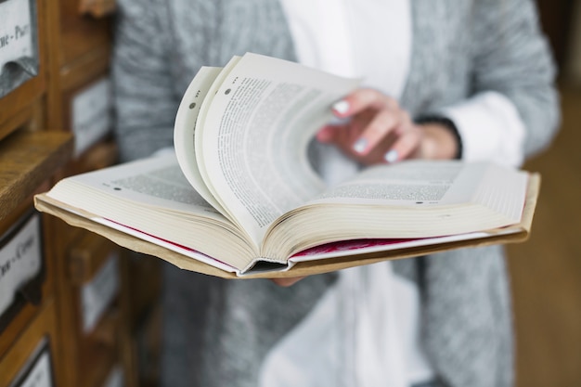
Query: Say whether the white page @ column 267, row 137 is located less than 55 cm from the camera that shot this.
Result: nope
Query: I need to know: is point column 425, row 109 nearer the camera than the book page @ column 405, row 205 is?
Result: nope
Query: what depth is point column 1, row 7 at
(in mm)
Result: It's 776 mm away.
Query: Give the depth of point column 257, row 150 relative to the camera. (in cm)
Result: Close to 83.3 cm.
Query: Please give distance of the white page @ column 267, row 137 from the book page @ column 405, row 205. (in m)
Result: approx 0.151 m
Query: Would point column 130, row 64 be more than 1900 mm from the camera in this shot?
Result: nope
